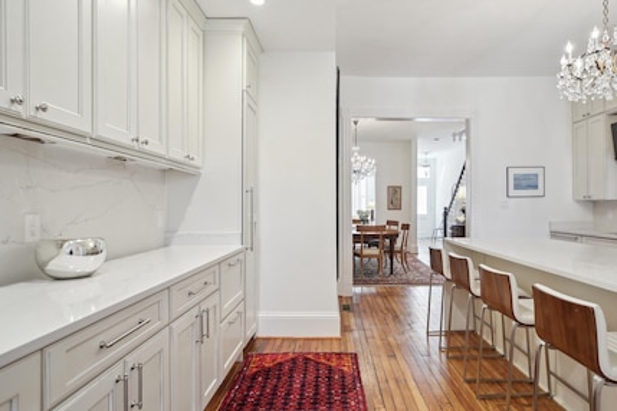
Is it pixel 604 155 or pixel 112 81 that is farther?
pixel 604 155

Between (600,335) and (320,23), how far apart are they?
104 inches

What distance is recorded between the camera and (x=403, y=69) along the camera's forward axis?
4.37 metres

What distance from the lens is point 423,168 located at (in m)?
12.1

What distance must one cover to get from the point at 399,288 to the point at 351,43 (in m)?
3.35

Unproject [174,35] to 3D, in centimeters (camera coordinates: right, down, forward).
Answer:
(-82, -108, 229)

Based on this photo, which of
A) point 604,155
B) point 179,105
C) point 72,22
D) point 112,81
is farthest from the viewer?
point 604,155

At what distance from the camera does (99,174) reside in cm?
199

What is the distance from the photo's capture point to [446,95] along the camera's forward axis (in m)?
4.64

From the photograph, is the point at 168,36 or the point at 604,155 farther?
the point at 604,155

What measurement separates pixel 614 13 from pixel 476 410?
3513 mm

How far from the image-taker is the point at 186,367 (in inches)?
66.9

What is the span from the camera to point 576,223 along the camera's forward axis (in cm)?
445

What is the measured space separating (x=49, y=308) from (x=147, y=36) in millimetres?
1492

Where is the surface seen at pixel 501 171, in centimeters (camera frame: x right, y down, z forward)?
(264, -46, 458)

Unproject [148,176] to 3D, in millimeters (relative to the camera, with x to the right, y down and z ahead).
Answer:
(-1064, -205, 2504)

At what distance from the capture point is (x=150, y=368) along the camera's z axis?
138cm

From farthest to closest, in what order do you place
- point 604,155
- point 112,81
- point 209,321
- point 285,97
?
point 604,155
point 285,97
point 209,321
point 112,81

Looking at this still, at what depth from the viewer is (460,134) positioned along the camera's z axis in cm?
703

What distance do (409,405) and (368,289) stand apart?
3.03 meters

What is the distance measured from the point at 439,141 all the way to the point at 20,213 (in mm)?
9016

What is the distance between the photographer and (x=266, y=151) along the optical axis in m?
3.28
